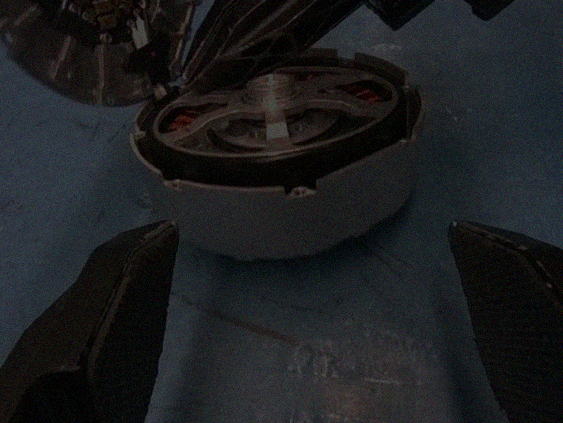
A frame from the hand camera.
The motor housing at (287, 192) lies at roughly 123 mm from the camera.
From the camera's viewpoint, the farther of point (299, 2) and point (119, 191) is point (119, 191).
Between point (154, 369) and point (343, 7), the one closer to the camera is point (154, 369).
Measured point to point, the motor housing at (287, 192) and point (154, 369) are 55 mm apart.
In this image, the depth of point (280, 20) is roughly 145 mm.
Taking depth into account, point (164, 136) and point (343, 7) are 70 mm apart.
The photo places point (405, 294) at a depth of 138 mm.
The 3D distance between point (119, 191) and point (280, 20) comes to 90 mm.
